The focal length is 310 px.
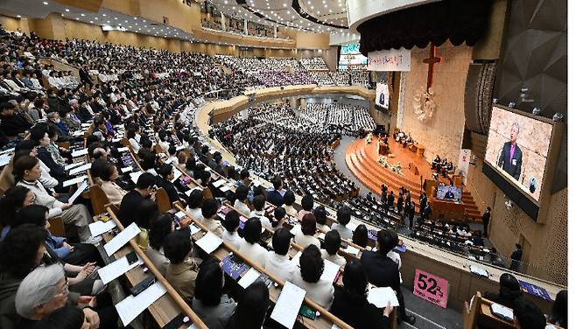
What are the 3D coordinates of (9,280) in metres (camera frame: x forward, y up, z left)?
(1.96, -0.73, 1.76)

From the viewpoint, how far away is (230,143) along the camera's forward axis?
1850 centimetres

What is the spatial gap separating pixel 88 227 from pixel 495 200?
1055 cm

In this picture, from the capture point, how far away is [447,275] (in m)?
4.55

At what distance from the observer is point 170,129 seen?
36.7 feet

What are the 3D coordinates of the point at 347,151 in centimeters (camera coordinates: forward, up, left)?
(1980, 81, -384)

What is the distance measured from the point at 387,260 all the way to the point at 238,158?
12260 mm

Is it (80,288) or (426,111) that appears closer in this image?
(80,288)

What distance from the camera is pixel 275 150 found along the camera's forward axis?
18.2m

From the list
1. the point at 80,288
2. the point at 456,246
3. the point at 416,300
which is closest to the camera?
the point at 80,288

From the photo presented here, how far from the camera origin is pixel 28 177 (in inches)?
133

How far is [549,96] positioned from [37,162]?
29.9ft

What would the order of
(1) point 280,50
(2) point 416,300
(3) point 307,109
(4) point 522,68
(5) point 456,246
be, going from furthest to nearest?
1. (1) point 280,50
2. (3) point 307,109
3. (4) point 522,68
4. (5) point 456,246
5. (2) point 416,300

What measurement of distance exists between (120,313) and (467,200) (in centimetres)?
1206

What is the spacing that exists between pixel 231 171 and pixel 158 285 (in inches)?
198

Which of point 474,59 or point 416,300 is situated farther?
point 474,59

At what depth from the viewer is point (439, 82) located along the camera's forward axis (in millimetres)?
15062

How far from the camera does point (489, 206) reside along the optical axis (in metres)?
9.89

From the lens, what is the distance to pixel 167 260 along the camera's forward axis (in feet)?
9.20

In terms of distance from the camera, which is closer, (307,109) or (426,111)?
(426,111)

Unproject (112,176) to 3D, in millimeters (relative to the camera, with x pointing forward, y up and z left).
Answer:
(3857, -147, 2189)

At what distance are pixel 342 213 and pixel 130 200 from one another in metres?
2.60

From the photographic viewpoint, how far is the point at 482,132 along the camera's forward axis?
10.0 m
